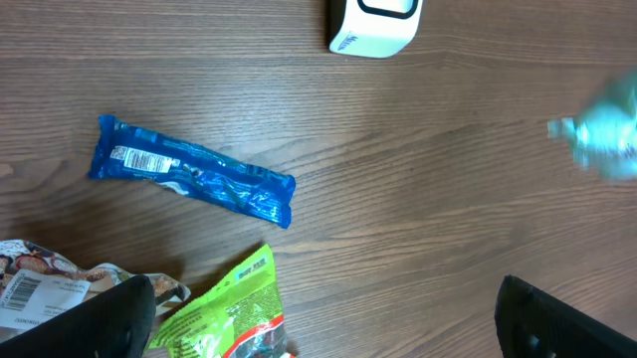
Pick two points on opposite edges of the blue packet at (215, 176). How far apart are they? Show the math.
True size ≈ 18.8 cm
Endpoints: (97, 145), (291, 196)
Apparent size = sqrt((291 - 97)^2 + (196 - 145)^2) = 201 px
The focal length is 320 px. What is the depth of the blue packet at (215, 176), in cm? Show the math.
Depth = focal length * true size / apparent size = 320 * 18.8 / 201 = 29.9 cm
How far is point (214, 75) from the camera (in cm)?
33.6
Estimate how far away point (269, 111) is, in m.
0.358
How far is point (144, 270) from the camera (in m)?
0.321
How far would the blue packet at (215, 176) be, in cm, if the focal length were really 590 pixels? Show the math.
Depth = focal length * true size / apparent size = 590 * 18.8 / 201 = 55.2 cm
